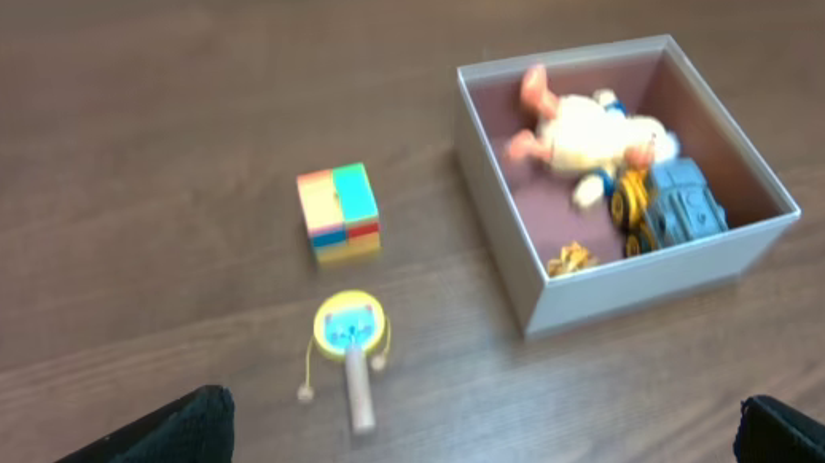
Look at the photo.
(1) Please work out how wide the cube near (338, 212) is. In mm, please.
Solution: 51 millimetres
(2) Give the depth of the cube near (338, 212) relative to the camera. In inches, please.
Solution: 14.5 inches
